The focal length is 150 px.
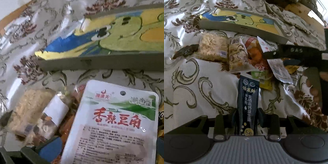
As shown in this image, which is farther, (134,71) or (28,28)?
(28,28)

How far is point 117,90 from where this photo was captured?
0.184 meters

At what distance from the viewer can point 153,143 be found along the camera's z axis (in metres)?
0.128

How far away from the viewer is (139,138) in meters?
0.136

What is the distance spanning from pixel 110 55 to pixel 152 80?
7.6cm

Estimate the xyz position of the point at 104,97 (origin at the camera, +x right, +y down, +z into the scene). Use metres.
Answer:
(0.028, 0.020, 0.180)

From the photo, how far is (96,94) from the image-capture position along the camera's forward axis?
18.6 cm

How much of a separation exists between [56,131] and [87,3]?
52.1 cm

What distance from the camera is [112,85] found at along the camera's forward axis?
0.192 meters

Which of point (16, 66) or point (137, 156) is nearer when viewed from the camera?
point (137, 156)

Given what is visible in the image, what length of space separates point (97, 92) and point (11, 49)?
45.0 centimetres

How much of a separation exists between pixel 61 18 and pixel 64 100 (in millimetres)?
436

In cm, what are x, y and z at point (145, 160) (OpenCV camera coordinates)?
(6.1, 7.7, 11.9)

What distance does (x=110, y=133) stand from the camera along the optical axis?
0.487 ft

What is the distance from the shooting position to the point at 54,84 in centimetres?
30.5

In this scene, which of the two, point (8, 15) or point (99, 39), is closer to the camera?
point (99, 39)

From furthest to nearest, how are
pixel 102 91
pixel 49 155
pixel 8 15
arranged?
pixel 8 15
pixel 102 91
pixel 49 155

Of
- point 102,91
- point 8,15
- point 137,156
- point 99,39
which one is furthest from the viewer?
point 8,15

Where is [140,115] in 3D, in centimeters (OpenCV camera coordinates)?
(6.5, 3.7, 15.1)

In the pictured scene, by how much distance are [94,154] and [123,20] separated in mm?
374

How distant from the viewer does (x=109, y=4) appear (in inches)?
19.72

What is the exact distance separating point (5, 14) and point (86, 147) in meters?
1.557

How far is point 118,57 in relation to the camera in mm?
222
